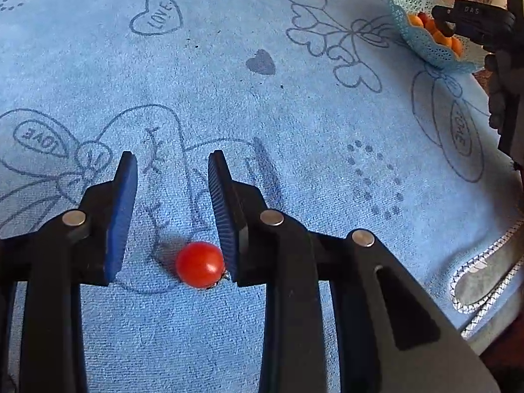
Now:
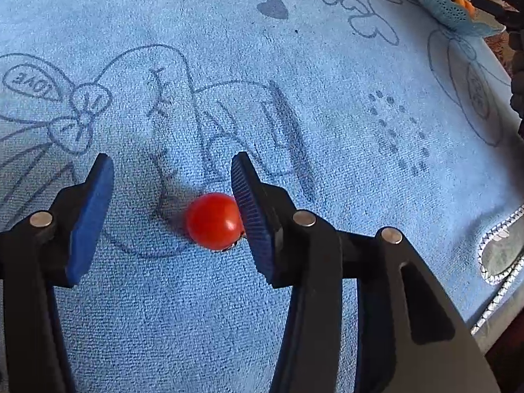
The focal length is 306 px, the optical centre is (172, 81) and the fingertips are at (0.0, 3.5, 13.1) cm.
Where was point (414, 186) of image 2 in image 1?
[386, 229]
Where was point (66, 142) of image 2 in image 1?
[73, 195]
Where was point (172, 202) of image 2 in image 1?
[164, 249]
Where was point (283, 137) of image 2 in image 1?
[263, 190]
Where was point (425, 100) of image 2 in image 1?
[404, 145]
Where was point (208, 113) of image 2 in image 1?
[197, 170]
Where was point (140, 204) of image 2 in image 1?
[137, 249]
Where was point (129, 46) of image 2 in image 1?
[127, 105]
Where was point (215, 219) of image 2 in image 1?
[200, 262]
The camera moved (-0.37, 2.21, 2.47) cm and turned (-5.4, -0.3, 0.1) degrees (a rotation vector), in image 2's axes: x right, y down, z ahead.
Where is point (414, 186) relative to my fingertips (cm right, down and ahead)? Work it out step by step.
Match in image 1: (386, 229)
Lens distortion: too large to triangulate
Estimated depth ≈ 14.8 cm
Right of the camera ≈ 16.2 cm
Down from the camera ≈ 7.0 cm
Offset = (right, down, depth) - fingertips = (16.2, 7.0, 14.8) - (0.0, 3.5, 13.1) = (16.2, 3.5, 1.7) cm
Would closing now pinch that exact spot? no
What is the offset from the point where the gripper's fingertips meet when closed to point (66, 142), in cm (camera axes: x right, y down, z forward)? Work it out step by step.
Match in image 1: (73, 195)
Lens distortion: too large to triangulate
Estimated depth ≈ 16.3 cm
Right of the camera ≈ -6.0 cm
Down from the camera ≈ 3.4 cm
Offset = (right, down, depth) - fingertips = (-6.0, 3.4, 16.3) - (0.0, 3.5, 13.1) = (-6.0, -0.1, 3.2) cm
Would closing now pinch that exact spot? no
